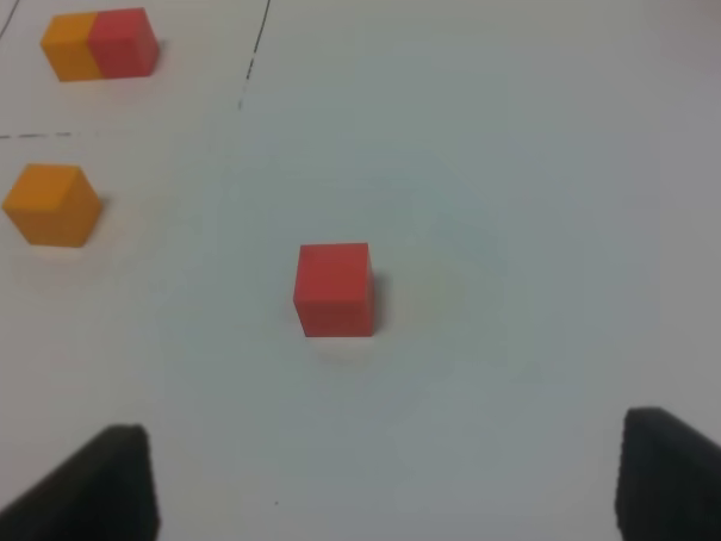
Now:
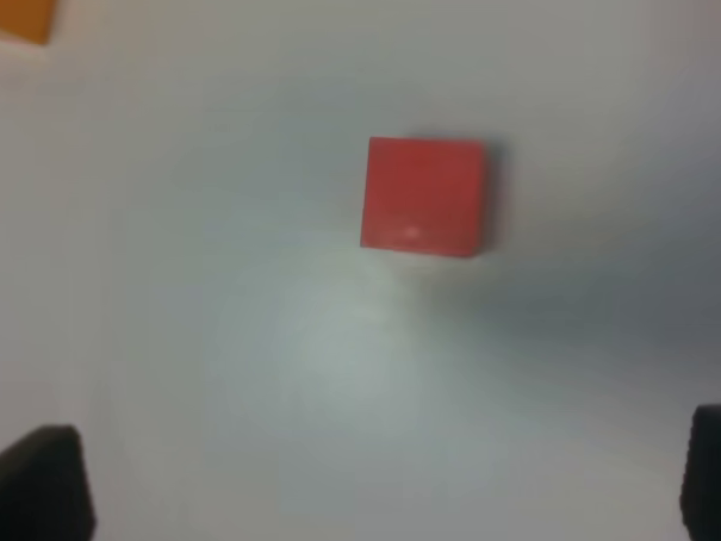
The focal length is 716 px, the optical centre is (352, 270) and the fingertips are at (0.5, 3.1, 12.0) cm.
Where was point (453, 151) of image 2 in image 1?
[349, 250]
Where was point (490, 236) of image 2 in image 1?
[379, 322]
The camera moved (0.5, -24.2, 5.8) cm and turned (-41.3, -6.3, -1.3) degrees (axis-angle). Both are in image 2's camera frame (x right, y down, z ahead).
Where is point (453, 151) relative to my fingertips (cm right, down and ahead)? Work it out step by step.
Match in image 1: (349, 250)
Lens distortion: small
Corrected for the turn = (349, 250) rotated by (41.3, 6.3, 1.3) degrees = (454, -398)
Parallax in y = -398 − 151 = -549 px
Pixels from centre = -398 − 270 = -668 px
Depth = (focal length × move down − pixels from centre × move ahead) ÷ parallax = (716 × (-24.2) − (-668) × 5.8) ÷ (-549) = (-17327.2 − (-3874.4)) ÷ (-549) = -13452.8 ÷ (-549) = 24.5 cm
Right of the camera = (x − centre x) × depth ÷ focal length = (453 − 352) × 24.5 ÷ 716 = 3.5 cm
Down from the camera = (y − centre y) × depth ÷ focal length = (151 − 270) × 24.5 ÷ 716 = -4.1 cm
From the fingertips = (right, down, depth) − fingertips = (3.5, -4.1, 24.5) − (0.5, 3.1, 12.0) = (3.0, -7.2, 12.5) cm
Would the fingertips close on that exact spot? no
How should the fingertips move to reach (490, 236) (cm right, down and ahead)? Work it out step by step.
Match in image 1: (379, 322)
Lens distortion: small
Corrected for the turn = (379, 322) rotated by (41.3, 6.3, 1.3) degrees = (485, -274)
Parallax in y = -274 − 236 = -510 px
Pixels from centre = -274 − 270 = -544 px
Depth = (focal length × move down − pixels from centre × move ahead) ÷ parallax = (716 × (-24.2) − (-544) × 5.8) ÷ (-510) = (-17327.2 − (-3155.2)) ÷ (-510) = -14172 ÷ (-510) = 27.8 cm
Right of the camera = (x − centre x) × depth ÷ focal length = (490 − 352) × 27.8 ÷ 716 = 5.4 cm
Down from the camera = (y − centre y) × depth ÷ focal length = (236 − 270) × 27.8 ÷ 716 = -1.3 cm
From the fingertips = (right, down, depth) − fingertips = (5.4, -1.3, 27.8) − (0.5, 3.1, 12.0) = (4.9, -4.4, 15.8) cm
Would the fingertips close on that exact spot? no
